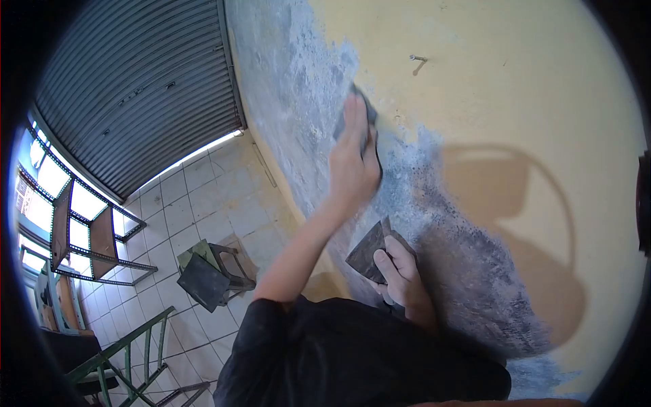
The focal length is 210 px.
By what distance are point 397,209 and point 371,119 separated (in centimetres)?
14.7

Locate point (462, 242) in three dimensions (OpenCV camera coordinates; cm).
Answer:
(16.1, 4.9, 22.2)

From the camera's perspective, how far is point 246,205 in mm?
1571

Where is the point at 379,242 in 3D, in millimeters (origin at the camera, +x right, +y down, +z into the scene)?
(64, 54, 287)

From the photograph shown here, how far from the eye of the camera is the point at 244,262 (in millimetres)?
1375

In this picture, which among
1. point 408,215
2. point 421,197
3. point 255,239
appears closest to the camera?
point 421,197

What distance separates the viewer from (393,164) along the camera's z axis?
0.936ft

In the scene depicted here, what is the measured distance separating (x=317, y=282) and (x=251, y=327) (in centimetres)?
116.0

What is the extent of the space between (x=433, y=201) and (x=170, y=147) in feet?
6.62

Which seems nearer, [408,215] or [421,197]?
[421,197]

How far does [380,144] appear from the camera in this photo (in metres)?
0.29

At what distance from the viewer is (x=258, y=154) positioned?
5.743ft

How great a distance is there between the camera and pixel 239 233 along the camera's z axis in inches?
58.17

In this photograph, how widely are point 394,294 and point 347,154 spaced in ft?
0.71

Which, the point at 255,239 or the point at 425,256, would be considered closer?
the point at 425,256

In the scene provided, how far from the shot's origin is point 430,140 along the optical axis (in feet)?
0.68

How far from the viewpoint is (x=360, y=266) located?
0.27 m

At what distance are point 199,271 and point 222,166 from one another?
1.08m

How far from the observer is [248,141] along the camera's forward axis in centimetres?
180.2

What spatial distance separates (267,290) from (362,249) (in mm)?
188

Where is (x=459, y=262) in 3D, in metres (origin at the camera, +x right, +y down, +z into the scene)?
(0.169, 0.078, 0.236)

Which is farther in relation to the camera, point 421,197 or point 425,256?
point 425,256

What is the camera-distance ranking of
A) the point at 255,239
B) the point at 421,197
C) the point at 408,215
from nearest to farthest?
the point at 421,197
the point at 408,215
the point at 255,239
